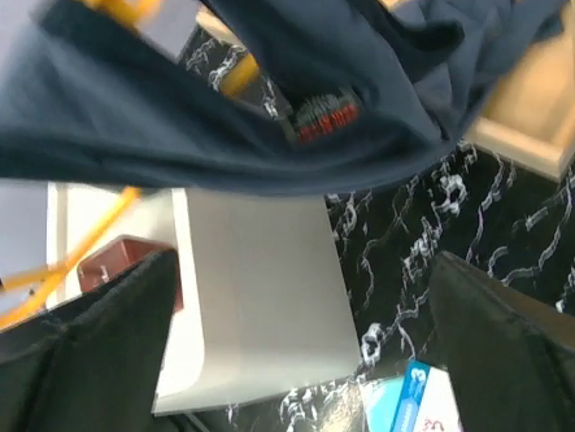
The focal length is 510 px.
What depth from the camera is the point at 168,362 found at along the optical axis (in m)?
0.40

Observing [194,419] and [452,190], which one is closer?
[452,190]

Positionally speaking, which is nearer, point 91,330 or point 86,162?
point 91,330

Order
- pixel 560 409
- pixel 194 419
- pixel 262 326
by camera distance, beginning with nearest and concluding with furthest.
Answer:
pixel 560 409 → pixel 262 326 → pixel 194 419

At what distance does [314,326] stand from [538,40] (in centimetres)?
39.9

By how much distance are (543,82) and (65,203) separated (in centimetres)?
52.4

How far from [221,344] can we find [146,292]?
0.825 feet

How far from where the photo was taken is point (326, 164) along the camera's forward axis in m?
0.26

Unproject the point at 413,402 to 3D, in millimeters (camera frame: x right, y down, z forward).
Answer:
(132, 195, 534)

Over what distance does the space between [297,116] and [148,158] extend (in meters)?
0.07

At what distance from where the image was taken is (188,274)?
36.7 centimetres

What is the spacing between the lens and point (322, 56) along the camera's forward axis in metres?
0.22

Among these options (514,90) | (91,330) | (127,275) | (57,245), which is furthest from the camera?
(514,90)

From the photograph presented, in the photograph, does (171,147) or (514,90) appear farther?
(514,90)

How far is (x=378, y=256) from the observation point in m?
0.60

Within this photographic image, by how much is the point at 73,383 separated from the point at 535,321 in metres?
0.08

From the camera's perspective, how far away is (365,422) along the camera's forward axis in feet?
1.83

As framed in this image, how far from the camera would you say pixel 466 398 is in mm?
113

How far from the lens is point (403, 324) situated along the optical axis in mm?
564

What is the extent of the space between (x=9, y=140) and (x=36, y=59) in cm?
3.2

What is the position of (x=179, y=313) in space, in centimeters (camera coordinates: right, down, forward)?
(-8.5, 7.7, 40.9)

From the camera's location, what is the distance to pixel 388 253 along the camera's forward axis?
23.28 inches

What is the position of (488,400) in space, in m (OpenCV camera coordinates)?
(0.040, 0.036, 0.100)
